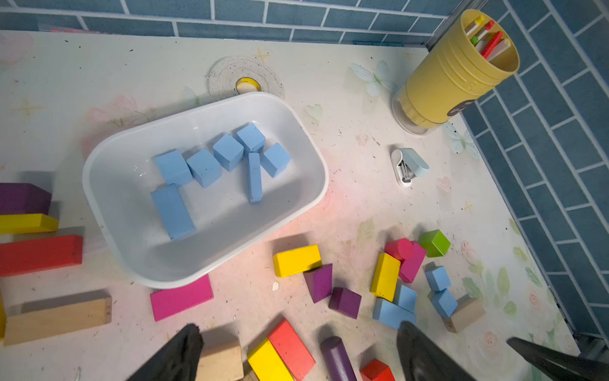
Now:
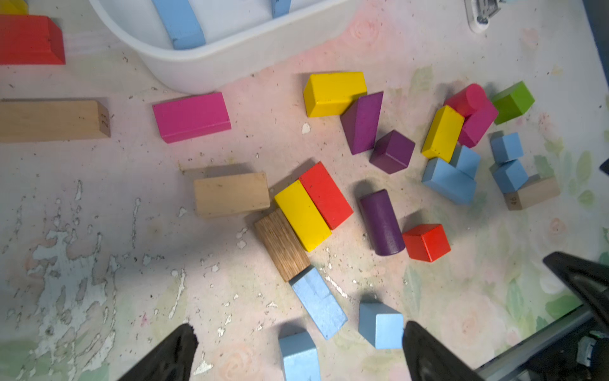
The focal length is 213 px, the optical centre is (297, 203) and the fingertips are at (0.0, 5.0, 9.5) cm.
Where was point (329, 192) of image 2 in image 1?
[294, 347]
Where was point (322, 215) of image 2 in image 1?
[289, 370]
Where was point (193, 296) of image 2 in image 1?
out of view
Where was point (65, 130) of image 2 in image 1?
[74, 327]
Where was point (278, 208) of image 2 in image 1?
[251, 371]
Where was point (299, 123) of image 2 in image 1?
[270, 283]
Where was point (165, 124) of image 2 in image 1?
[159, 308]
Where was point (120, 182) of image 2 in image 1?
[115, 363]
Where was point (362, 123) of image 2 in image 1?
[319, 284]
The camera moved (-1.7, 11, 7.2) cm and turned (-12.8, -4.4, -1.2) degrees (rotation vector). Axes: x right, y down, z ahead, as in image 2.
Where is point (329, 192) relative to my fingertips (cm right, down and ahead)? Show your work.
Match in image 1: (294, 347)
Lens distortion: small, but non-square pixels can throw off triangulation
Estimated depth: about 20.9 cm
Right of the camera = (x - centre x) * depth / focal length = (329 - 297) * 20.9 / 213 = 3.1 cm
Down from the camera = (y - centre y) * depth / focal length = (192 - 203) * 20.9 / 213 = -1.1 cm
Offset = (right, down, depth) - fingertips = (3.1, -1.1, 20.9) - (0.0, 5.0, 9.5) = (3.1, -6.1, 11.4) cm
Between the fingers? no
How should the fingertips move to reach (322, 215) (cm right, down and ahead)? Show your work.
Match in image 1: (289, 370)
Lens distortion: small, but non-square pixels can throw off triangulation
Estimated depth: about 20.9 cm
Right of the camera = (x - centre x) * depth / focal length = (322 - 297) * 20.9 / 213 = 2.5 cm
Down from the camera = (y - centre y) * depth / focal length = (215 - 203) * 20.9 / 213 = 1.2 cm
Offset = (right, down, depth) - fingertips = (2.5, 1.2, 20.9) - (0.0, 5.0, 9.5) = (2.5, -3.8, 11.4) cm
Between the fingers? no
